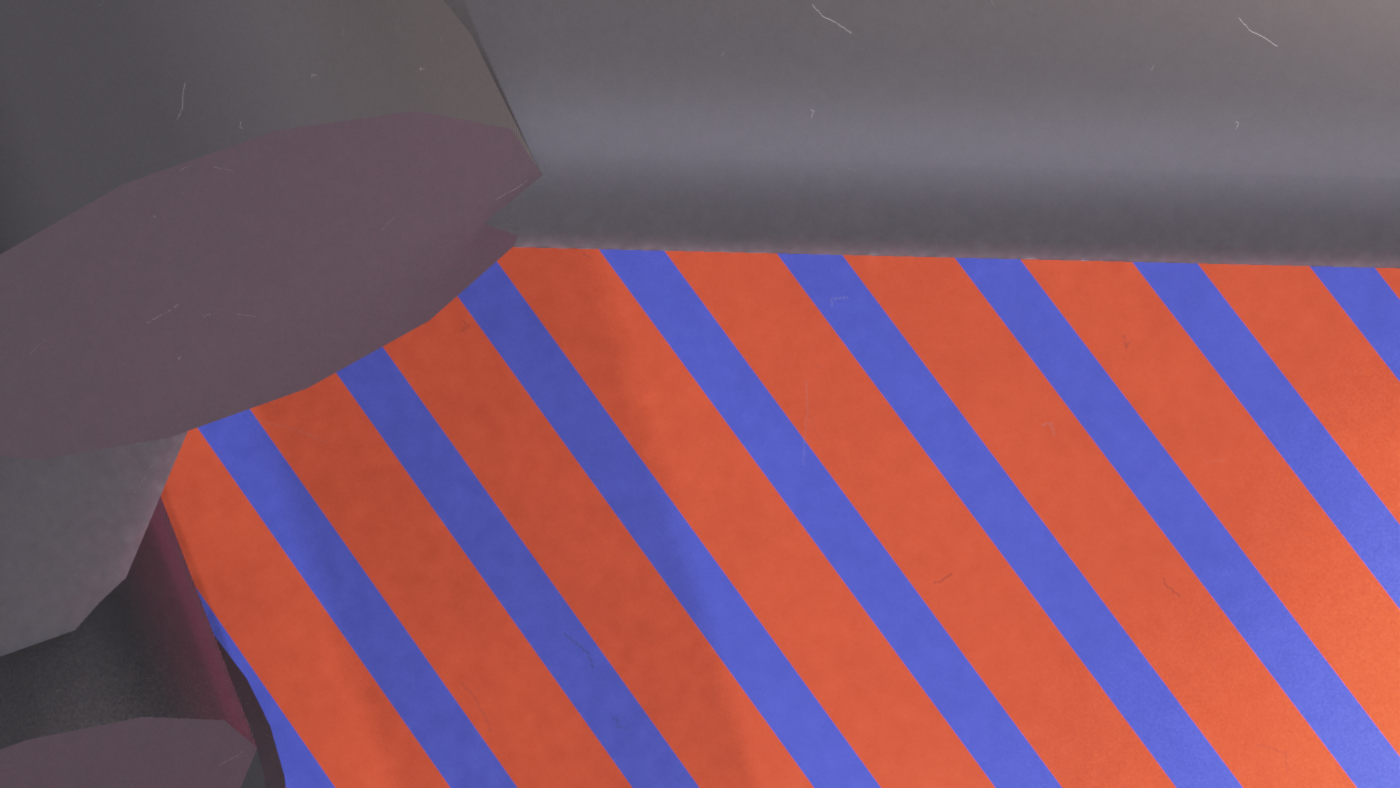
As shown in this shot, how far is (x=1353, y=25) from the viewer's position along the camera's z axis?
2.711 ft

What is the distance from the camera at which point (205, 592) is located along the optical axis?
120.4cm

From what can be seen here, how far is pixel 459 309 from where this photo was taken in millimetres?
1229

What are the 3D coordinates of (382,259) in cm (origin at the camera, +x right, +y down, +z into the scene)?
(-4.5, -1.9, 82.1)

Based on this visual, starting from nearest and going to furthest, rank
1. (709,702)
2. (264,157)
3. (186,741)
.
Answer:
(264,157)
(186,741)
(709,702)

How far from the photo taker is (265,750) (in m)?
1.157

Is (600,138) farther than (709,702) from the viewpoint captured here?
No

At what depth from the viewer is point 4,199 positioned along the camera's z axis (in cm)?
76.9

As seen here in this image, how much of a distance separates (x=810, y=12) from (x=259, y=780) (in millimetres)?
382

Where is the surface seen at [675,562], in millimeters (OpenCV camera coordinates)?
(-5, 35, 1210)

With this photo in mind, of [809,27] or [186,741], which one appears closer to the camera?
[809,27]

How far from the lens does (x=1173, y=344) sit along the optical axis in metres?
1.231

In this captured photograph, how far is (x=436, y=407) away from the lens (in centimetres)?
122.1

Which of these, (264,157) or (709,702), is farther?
(709,702)

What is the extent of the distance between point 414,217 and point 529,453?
408 mm

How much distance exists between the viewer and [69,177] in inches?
30.17

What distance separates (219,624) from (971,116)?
0.416 metres

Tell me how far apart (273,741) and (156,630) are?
18.6 centimetres

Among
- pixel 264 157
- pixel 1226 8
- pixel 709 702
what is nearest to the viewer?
pixel 264 157

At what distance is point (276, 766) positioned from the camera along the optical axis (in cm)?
115.7

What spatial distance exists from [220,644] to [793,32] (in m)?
0.388

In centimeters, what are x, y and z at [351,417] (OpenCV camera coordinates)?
(-7.4, 0.5, 122.0)

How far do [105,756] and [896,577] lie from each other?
0.278 metres
